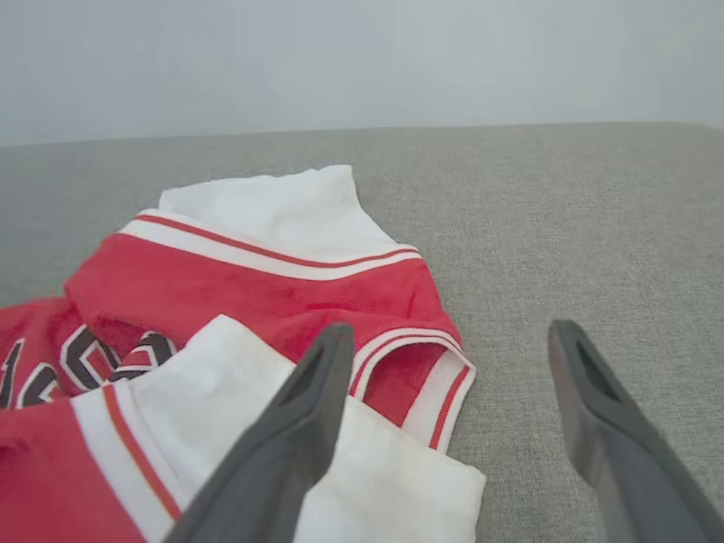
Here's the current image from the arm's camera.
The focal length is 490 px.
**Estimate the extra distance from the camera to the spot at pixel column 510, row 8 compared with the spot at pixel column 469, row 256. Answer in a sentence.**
The camera's distance to the spot at pixel column 510, row 8 is greater than its distance to the spot at pixel column 469, row 256 by 25.6 cm.

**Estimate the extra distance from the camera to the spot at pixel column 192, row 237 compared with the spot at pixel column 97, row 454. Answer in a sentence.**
The camera's distance to the spot at pixel column 192, row 237 is greater than its distance to the spot at pixel column 97, row 454 by 8.5 cm.

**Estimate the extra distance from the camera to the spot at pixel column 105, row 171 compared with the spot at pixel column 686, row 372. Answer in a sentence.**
The camera's distance to the spot at pixel column 105, row 171 is greater than its distance to the spot at pixel column 686, row 372 by 21.4 cm.

